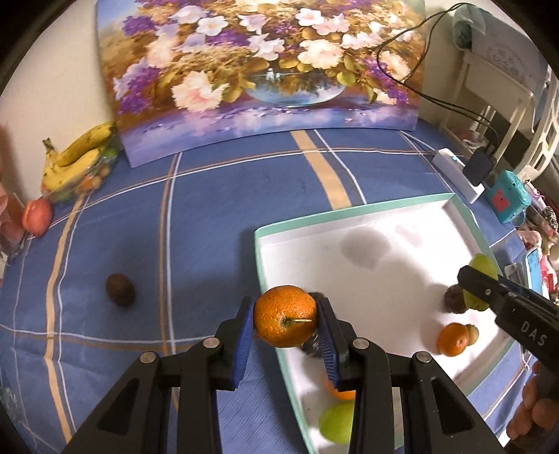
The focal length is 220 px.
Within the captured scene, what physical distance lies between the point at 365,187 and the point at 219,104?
249mm

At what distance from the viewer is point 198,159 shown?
0.29m

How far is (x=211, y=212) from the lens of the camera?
0.776 feet

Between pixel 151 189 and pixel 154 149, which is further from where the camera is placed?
pixel 154 149

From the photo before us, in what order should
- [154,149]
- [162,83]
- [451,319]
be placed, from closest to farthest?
[451,319], [162,83], [154,149]

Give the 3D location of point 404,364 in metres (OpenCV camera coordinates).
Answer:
(0.047, 0.046, 0.064)

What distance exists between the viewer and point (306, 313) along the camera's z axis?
0.330ft

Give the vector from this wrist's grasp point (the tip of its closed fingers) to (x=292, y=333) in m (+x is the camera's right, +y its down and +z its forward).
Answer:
(0.005, 0.008, -0.033)

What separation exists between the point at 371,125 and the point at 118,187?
47.4 cm

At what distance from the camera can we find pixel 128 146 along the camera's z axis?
26.5 centimetres

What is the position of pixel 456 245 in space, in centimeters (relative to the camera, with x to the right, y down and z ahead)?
(23.5, 0.0, 21.9)

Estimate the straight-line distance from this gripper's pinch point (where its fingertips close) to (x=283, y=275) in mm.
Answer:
70

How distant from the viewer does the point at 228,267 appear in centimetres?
20.5

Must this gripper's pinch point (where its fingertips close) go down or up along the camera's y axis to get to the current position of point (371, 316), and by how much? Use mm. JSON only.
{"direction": "down", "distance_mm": 32}

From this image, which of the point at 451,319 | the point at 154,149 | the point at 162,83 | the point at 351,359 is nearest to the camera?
the point at 351,359

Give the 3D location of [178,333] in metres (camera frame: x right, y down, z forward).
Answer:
(-0.097, 0.082, 0.172)

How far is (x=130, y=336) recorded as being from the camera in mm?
164

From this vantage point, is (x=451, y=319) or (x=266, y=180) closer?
(x=451, y=319)

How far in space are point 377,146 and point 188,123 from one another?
31.6 centimetres

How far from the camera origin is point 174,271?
20.1 centimetres

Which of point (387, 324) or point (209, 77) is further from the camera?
point (209, 77)

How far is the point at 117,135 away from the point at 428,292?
0.56 m

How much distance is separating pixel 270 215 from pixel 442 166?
0.34 m

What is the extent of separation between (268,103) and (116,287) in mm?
327

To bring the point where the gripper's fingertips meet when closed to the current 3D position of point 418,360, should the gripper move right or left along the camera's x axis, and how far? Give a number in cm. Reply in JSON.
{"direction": "right", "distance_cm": 5.1}

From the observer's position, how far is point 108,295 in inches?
6.44

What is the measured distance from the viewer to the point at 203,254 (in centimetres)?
21.1
